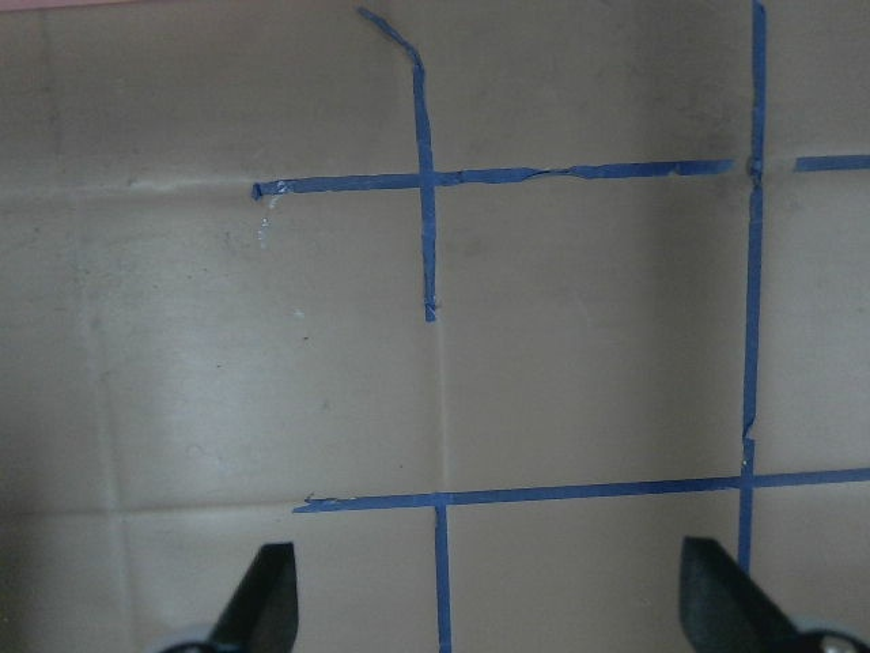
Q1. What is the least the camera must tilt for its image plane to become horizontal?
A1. 9°

